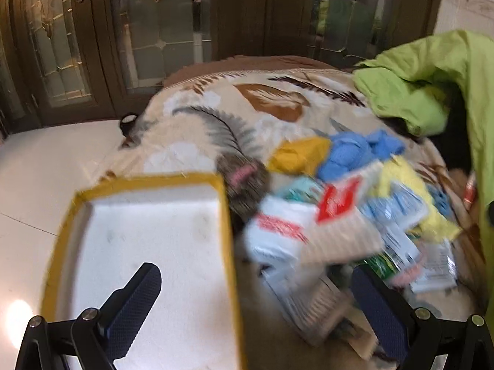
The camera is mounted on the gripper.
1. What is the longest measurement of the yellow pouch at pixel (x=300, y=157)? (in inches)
2.6
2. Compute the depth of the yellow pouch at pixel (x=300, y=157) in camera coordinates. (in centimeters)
25.4
